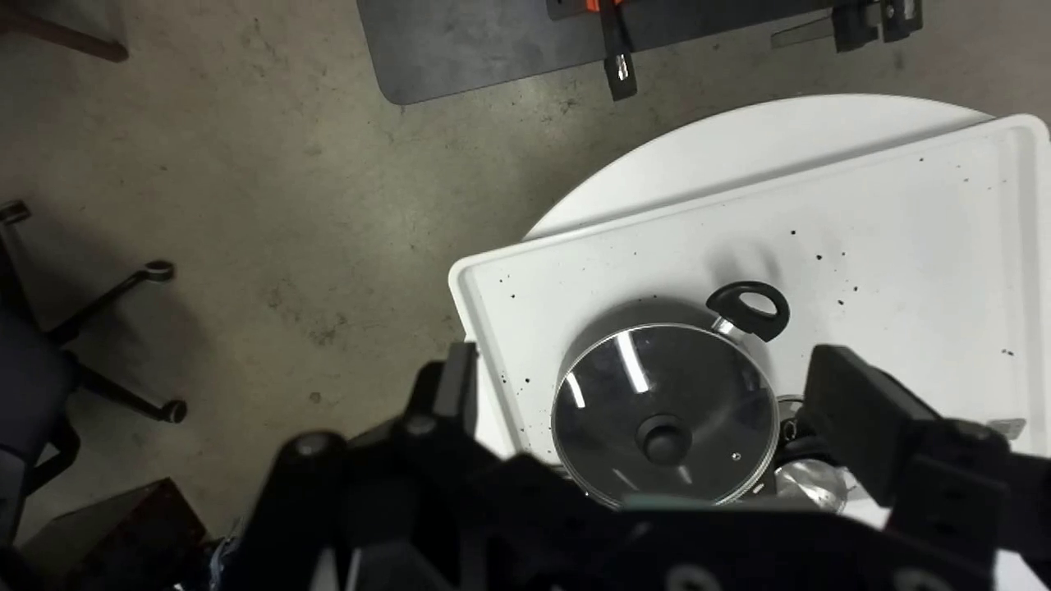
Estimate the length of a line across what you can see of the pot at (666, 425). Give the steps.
Actual span: about 23.8 cm
Edge pixels: (555, 396), (772, 391)
Span in pixels = sqrt((772 - 555)^2 + (396 - 391)^2) = 217 px
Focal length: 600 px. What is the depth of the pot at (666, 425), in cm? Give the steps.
Distance = focal length * actual span / span in pixels = 600 * 23.8 / 217 = 65.8 cm
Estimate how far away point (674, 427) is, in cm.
63.9
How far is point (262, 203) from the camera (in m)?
1.573
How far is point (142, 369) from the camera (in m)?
1.806
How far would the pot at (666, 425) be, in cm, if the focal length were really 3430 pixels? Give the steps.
Distance = focal length * actual span / span in pixels = 3430 * 23.8 / 217 = 376.2 cm
